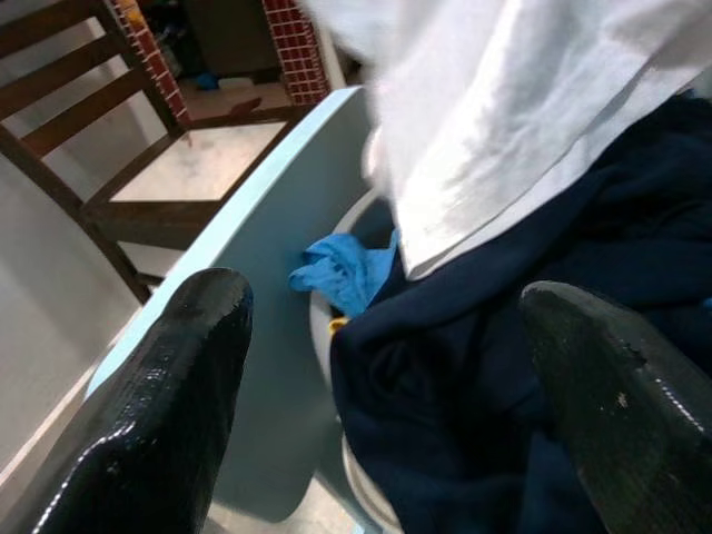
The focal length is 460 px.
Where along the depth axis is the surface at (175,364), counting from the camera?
64 millimetres
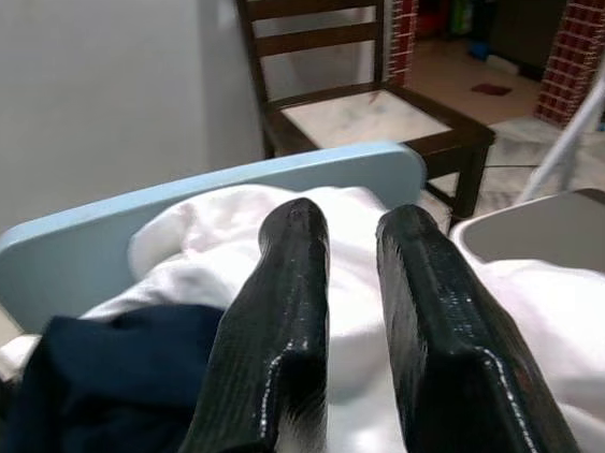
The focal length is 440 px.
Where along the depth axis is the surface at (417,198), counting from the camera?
454 millimetres
